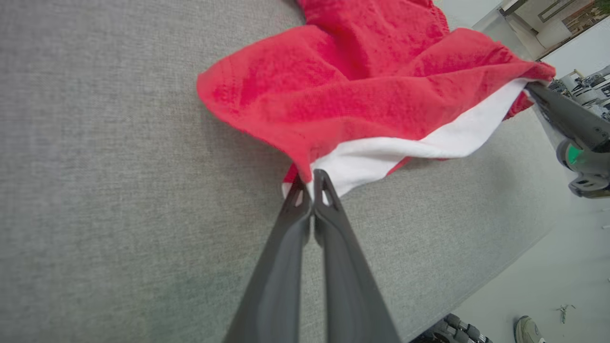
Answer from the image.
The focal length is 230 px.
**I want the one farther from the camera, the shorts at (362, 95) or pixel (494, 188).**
pixel (494, 188)

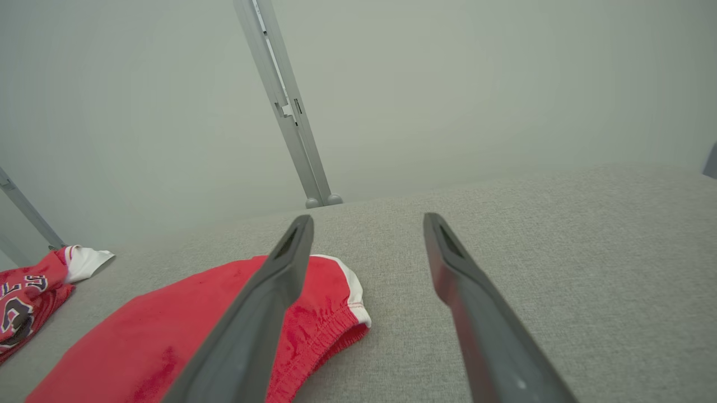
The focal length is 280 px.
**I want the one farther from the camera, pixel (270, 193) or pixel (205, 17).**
pixel (270, 193)

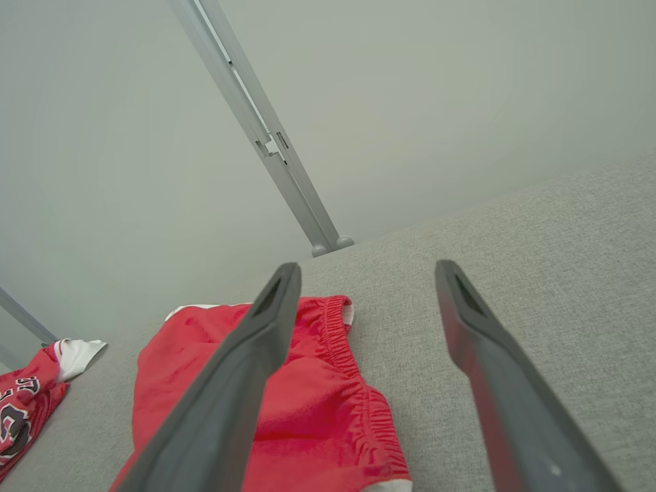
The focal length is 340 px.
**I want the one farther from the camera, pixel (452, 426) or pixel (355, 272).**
pixel (355, 272)

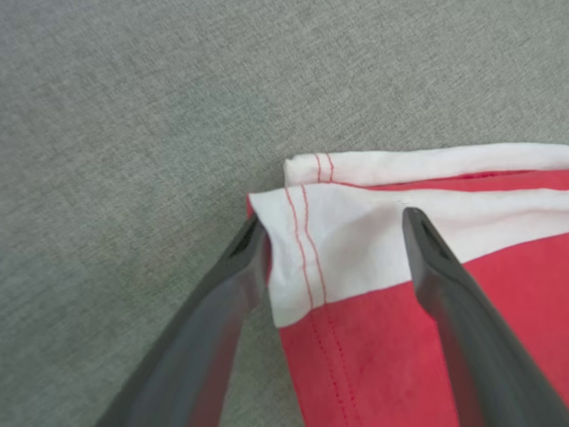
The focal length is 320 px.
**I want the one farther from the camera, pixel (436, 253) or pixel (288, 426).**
pixel (288, 426)

